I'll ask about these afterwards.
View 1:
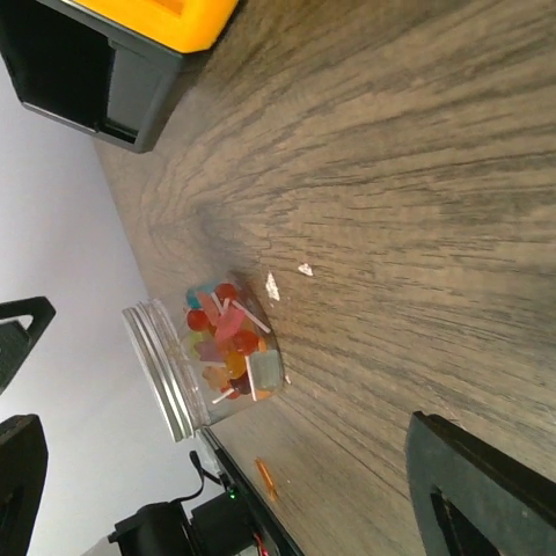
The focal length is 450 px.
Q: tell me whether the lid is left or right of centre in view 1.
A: Left
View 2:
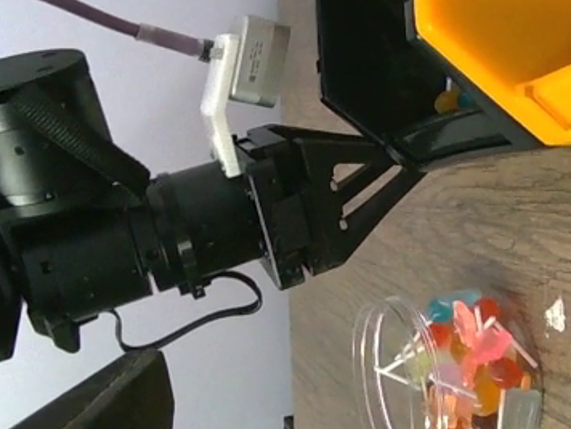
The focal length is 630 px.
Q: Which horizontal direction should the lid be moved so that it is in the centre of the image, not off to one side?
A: Left
